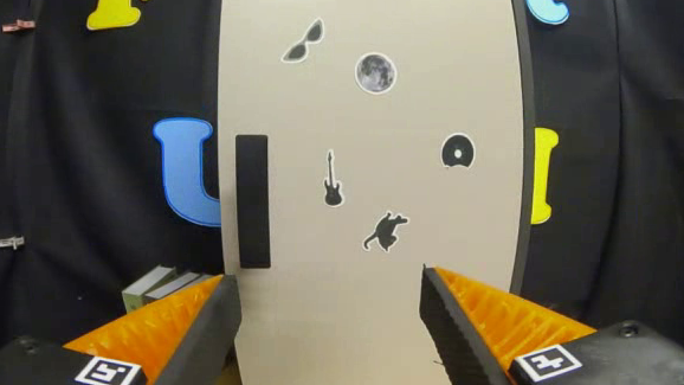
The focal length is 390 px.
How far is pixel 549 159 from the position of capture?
0.741 metres

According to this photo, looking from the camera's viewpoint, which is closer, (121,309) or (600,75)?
(600,75)

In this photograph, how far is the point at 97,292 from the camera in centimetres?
86.8

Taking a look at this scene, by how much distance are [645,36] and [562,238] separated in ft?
1.860

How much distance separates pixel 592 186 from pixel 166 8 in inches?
45.01

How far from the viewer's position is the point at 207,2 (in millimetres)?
821

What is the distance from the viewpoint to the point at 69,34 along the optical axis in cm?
79.1

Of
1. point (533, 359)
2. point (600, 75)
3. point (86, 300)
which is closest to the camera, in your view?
point (533, 359)

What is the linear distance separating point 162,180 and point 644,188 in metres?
1.098

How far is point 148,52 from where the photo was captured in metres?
0.822

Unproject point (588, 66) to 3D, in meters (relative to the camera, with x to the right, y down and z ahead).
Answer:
(0.572, -0.293, 0.714)

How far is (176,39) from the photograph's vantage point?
82.5 centimetres

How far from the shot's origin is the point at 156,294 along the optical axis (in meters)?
0.599

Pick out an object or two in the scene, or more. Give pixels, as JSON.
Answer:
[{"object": "tall pale beige cabinet", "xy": [375, 339]}, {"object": "long black rectangular handle", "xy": [252, 201]}]

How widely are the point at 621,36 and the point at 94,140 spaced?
133.7cm

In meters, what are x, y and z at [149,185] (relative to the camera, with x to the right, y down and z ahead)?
(-0.460, -0.002, 0.858)

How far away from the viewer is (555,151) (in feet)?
2.423
